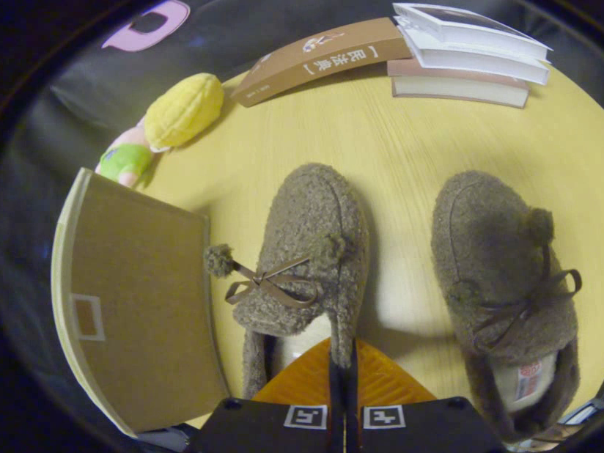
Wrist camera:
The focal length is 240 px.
Out of the point at <239, 184> and the point at <327, 418>, which one is the farther away?
=> The point at <239, 184>
Camera-to-point at <212, 217> range (centimeters)?
=> 29.4 cm
Check whether the distance from the camera to the point at <380, 218> is below 9 cm.
=> No
So how far away from us is the point at <459, 126> in this picture (centimeters)?
=> 19.4 cm
Is the point at <374, 119> located more distant from the camera compared to the point at <227, 200>?
=> No
How far off is the point at <239, 184> from the point at <327, 418> (centimeters)?
=> 28.3 cm
